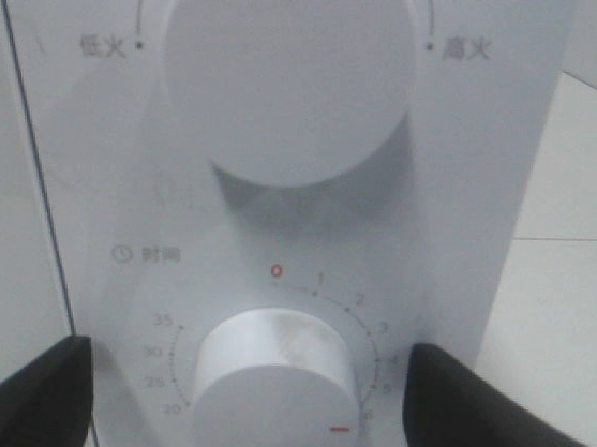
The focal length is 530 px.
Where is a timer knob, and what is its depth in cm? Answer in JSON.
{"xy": [269, 386], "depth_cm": 10.8}
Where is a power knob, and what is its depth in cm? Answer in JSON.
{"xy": [287, 86], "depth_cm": 7.8}
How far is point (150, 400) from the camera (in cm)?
13.3
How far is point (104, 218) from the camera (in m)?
0.108
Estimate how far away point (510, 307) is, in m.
0.328
